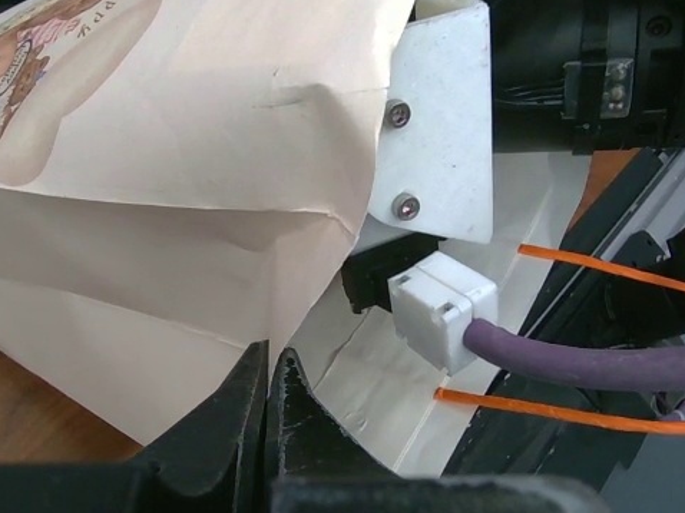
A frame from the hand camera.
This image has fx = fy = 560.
| L/R of the paper bag at (166,175) w.r.t. gripper | left |
